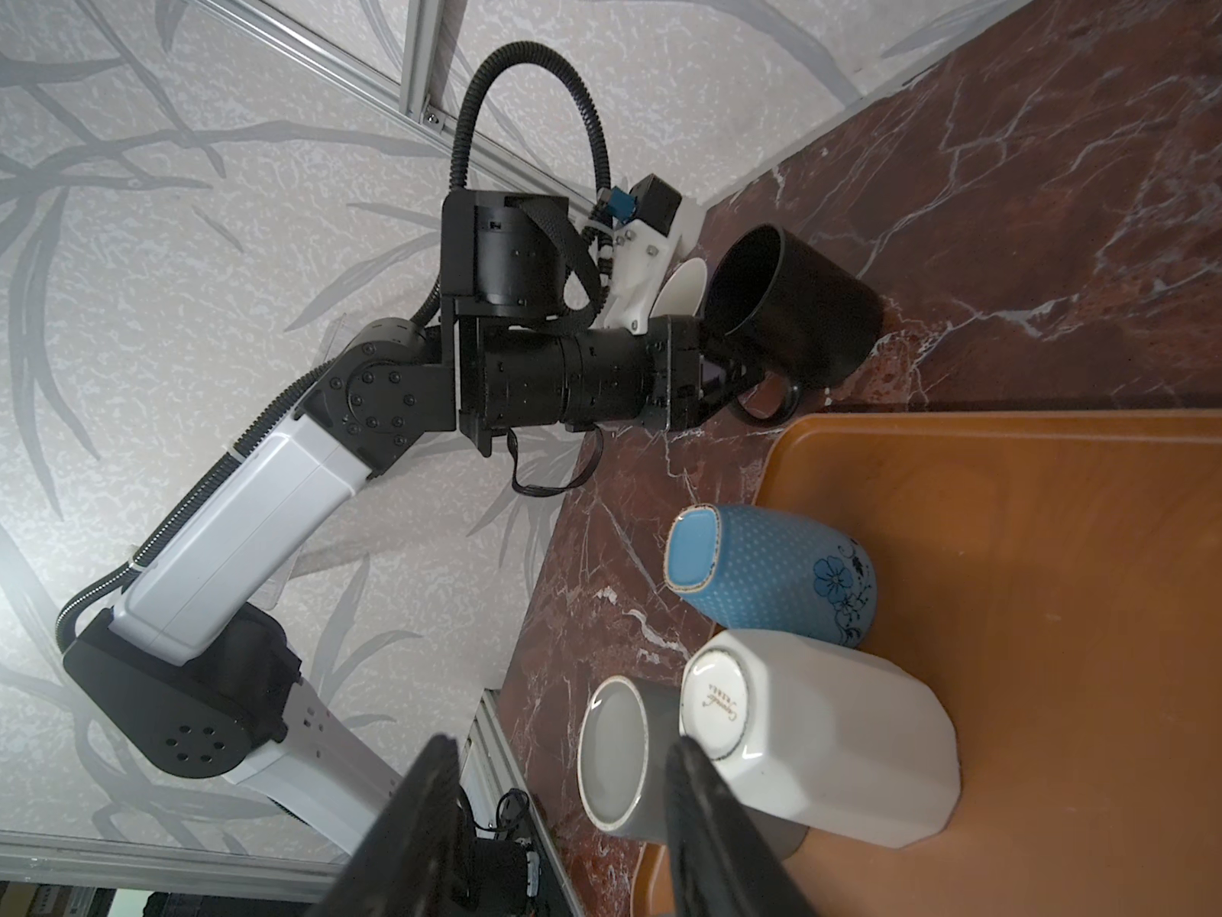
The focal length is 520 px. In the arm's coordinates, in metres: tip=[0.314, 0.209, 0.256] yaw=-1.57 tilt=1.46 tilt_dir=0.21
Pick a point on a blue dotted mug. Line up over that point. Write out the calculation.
Blue dotted mug: at (768, 571)
Going straight down, the gripper lands at: (1190, 906)
Gap right in the picture ≈ -0.051 m
Gap up in the picture ≈ 0.136 m
Picture right, in the arm's axes = (cos(yaw), sin(yaw)) = (cos(-1.57), sin(-1.57)) = (0.001, -1.000)
Picture up, in the arm's axes = (-sin(yaw), cos(yaw)) = (1.000, 0.001)
Move = gap right * picture right + gap up * picture up = -0.051 * (0.001, -1.000) + 0.136 * (1.000, 0.001) = (0.136, 0.051) m
New position = tip + move = (0.314, 0.209) + (0.136, 0.051) = (0.450, 0.260) m
Distance to move = sqrt(0.136^2 + 0.051^2) = 0.145 m
Lined up before the move (within 0.02 m)? 0.145 >= 0.02, so no
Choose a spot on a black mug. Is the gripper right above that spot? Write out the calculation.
Black mug: at (789, 307)
Going straight down, the gripper lands at: (1190, 906)
Gap right in the picture ≈ 0.034 m (measured parallel to the ground, though from here the point appears left of the landing spot)
Gap up in the picture ≈ 0.284 m
Picture right, in the arm's axes = (cos(yaw), sin(yaw)) = (cos(-1.57), sin(-1.57)) = (0.001, -1.000)
Picture up, in the arm's axes = (-sin(yaw), cos(yaw)) = (1.000, 0.001)
Move = gap right * picture right + gap up * picture up = 0.034 * (0.001, -1.000) + 0.284 * (1.000, 0.001) = (0.284, -0.034) m
New position = tip + move = (0.314, 0.209) + (0.284, -0.034) = (0.598, 0.175) m
Distance to move = sqrt(0.284^2 + (-0.034)^2) = 0.286 m
Lined up (within 0.02 m)? 0.286 >= 0.02, so no
